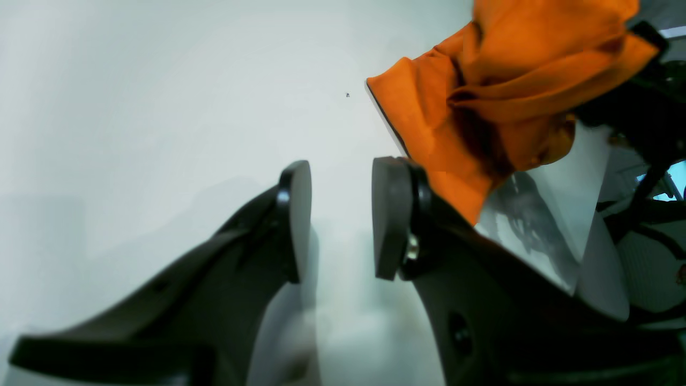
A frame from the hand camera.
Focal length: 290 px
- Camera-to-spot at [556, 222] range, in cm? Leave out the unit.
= 40.2
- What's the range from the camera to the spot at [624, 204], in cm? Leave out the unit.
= 108.4
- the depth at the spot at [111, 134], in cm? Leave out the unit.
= 14.0
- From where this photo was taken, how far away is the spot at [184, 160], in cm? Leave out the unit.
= 15.6
